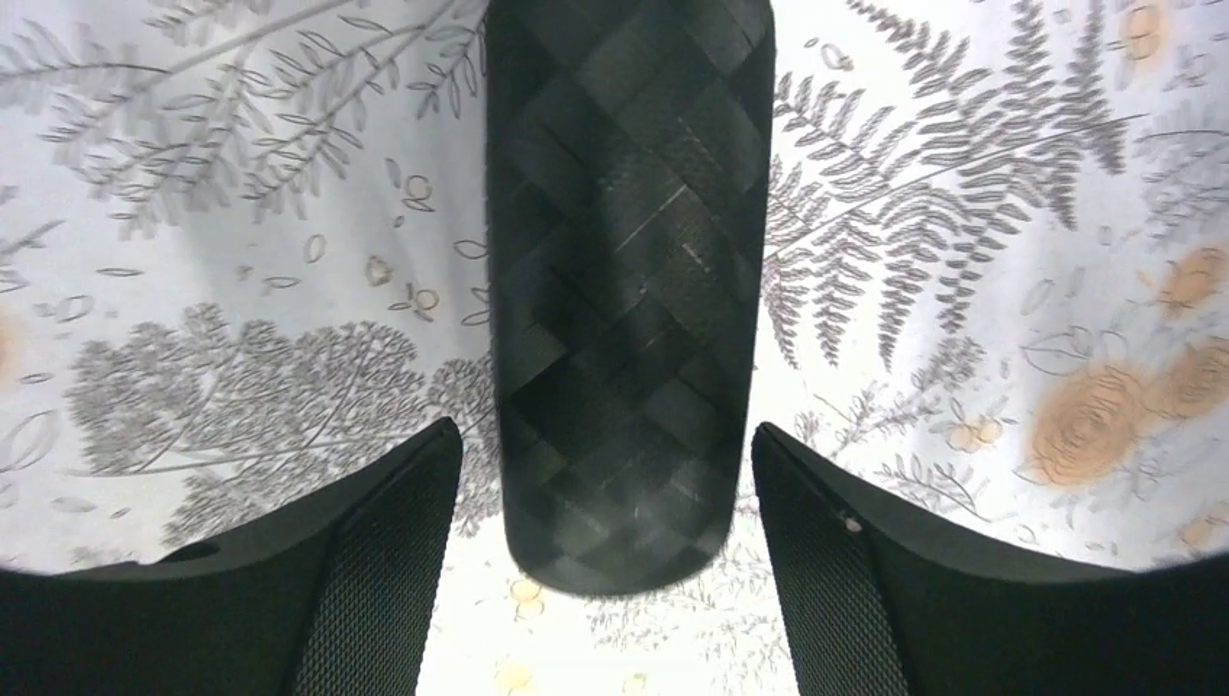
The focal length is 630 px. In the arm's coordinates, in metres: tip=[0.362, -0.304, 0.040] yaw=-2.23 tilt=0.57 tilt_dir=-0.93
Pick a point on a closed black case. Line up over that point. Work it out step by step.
Closed black case: pixel (623, 261)
Spot straight below the gripper: (608, 433)
Error right in the picture: about 0.001 m
Error up in the picture: about 0.043 m
Picture right, in the arm's axes = (cos(yaw), sin(yaw)) = (cos(-2.23), sin(-2.23)) = (-0.612, -0.790)
Picture up, in the arm's axes = (-sin(yaw), cos(yaw)) = (0.790, -0.612)
Move = error right * picture right + error up * picture up = 0.001 * (-0.612, -0.790) + 0.043 * (0.790, -0.612) = (0.033, -0.027) m
Goal = tip + move = (0.362, -0.304) + (0.033, -0.027) = (0.395, -0.331) m
Length of the move = sqrt(0.033^2 + (-0.027)^2) = 0.043 m
Lined up already (within 0.02 m)? 0.043 >= 0.02, so no
